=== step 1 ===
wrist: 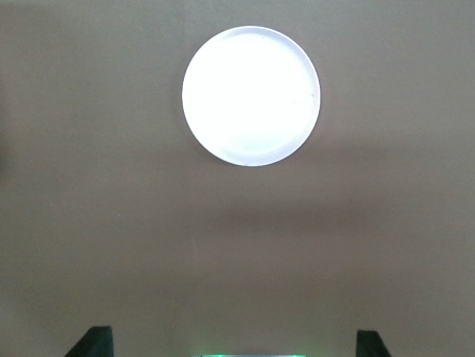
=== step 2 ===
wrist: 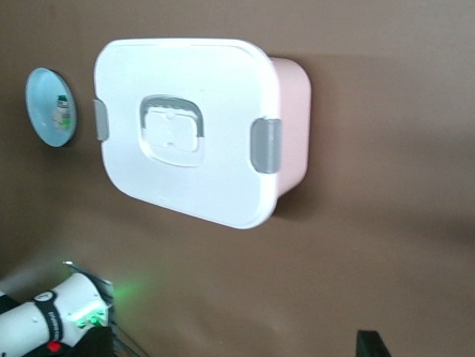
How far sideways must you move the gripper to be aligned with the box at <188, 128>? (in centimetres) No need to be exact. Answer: 9 cm left
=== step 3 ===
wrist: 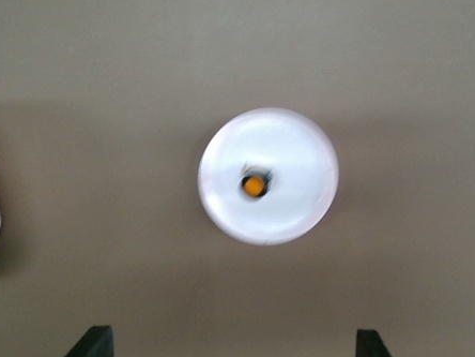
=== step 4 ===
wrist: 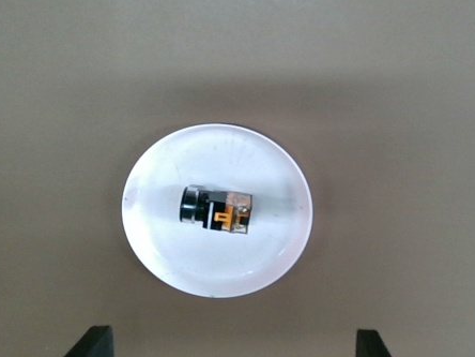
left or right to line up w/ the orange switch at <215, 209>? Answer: left
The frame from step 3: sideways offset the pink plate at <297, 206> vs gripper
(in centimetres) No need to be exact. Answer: 6 cm right
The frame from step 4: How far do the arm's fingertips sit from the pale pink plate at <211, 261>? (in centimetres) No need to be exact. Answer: approx. 28 cm
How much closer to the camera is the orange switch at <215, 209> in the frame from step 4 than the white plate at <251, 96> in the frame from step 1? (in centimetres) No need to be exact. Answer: 18 cm
